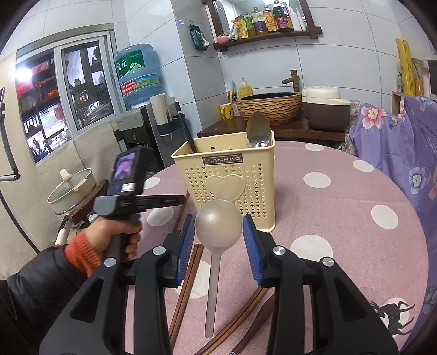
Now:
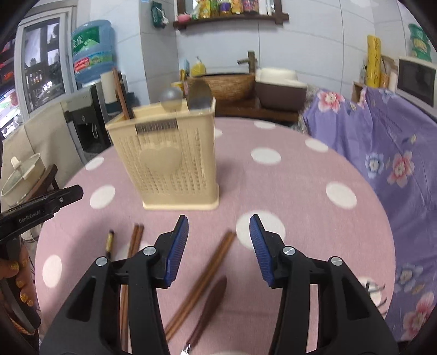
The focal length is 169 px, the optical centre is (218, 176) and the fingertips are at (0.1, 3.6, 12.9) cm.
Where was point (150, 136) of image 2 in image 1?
[216, 167]
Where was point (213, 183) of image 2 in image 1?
[272, 208]
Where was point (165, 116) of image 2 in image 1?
[231, 151]
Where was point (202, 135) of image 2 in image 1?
[264, 166]
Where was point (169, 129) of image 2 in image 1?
[234, 161]
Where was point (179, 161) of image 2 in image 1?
[242, 188]
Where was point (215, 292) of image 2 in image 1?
[266, 308]
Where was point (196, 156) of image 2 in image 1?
[258, 184]
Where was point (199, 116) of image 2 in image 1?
[262, 149]
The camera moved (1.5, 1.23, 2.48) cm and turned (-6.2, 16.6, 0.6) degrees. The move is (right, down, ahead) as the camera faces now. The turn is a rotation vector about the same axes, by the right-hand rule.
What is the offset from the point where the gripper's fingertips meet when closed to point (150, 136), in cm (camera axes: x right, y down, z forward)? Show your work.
Match in image 1: (216, 167)
Lens distortion: too large to triangulate
Depth by eye ≈ 18.3 cm
Right of the camera ≈ -8.1 cm
Down from the camera ≈ -4.7 cm
From the fingertips = (right, down, depth) - fingertips = (-8.1, -4.7, 18.3) - (0.1, 3.6, 12.9) = (-8.2, -8.3, 5.4) cm
Would the fingertips close on that exact spot? no
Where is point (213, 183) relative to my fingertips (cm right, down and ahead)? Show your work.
Match in image 1: (272, 208)
Lens distortion: small
Without the rotation = (272, 208) rotated by (6.2, -16.6, -0.6) degrees = (221, 188)
Disparity in x = 221 - 213 = 8 px, too small to triangulate
Depth by eye ≈ 23.7 cm
Right of the camera = (x - centre x) × depth / focal length = (213 - 218) × 23.7 / 169 = -0.7 cm
Down from the camera = (y - centre y) × depth / focal length = (183 - 176) × 23.7 / 169 = 1.0 cm
From the fingertips = (right, down, depth) - fingertips = (-0.7, 1.0, 23.7) - (0.1, 3.6, 12.9) = (-0.8, -2.6, 10.8) cm
Would the fingertips close on that exact spot? no
